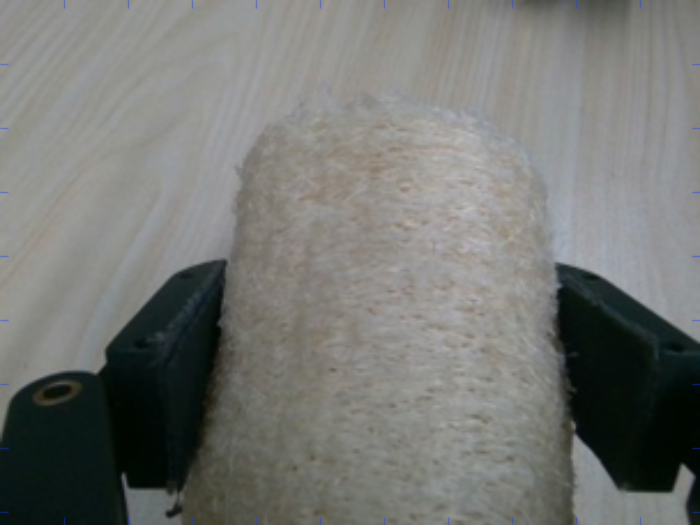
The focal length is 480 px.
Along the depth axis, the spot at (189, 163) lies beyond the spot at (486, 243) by 0.089 meters.
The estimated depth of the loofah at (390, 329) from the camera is 0.055 meters.
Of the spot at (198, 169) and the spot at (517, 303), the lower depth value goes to the spot at (517, 303).
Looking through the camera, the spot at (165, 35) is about 0.176 meters away.
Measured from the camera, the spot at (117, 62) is 0.170 meters away.
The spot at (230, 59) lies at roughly 0.171 meters from the camera.
